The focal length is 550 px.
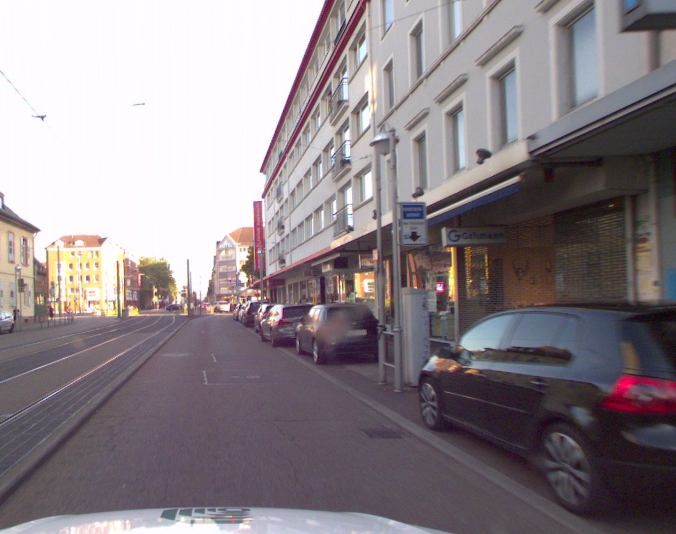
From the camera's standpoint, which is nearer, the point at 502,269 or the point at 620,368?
the point at 620,368

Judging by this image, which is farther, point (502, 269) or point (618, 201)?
point (502, 269)

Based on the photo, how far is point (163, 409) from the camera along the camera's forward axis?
292 inches

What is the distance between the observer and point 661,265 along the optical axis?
30.6ft

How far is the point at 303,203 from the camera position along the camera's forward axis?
3755 cm

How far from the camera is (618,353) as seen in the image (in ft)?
13.5

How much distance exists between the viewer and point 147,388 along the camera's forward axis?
30.6 feet

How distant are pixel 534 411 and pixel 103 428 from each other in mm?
4780

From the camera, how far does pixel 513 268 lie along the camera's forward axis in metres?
15.8

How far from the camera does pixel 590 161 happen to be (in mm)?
9418

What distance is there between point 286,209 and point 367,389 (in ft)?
122

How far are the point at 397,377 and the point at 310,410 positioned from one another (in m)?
2.02

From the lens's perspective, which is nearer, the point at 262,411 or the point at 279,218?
the point at 262,411

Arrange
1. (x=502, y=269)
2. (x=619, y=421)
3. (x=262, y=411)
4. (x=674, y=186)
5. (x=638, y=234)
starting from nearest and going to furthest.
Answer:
(x=619, y=421) < (x=262, y=411) < (x=674, y=186) < (x=638, y=234) < (x=502, y=269)

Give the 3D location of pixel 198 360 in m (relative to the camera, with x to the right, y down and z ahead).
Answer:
(-3.77, 2.48, 14.12)

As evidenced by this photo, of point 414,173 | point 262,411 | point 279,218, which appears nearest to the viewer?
point 262,411

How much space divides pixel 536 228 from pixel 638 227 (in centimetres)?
458

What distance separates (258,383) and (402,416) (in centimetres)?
368

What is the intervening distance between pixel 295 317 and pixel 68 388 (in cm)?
1017

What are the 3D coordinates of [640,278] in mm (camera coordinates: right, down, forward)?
(4321, 221, 9747)

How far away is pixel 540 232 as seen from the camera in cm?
1430

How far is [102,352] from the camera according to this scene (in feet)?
51.0

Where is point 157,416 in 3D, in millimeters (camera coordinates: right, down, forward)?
(-2473, 2015, 7043)
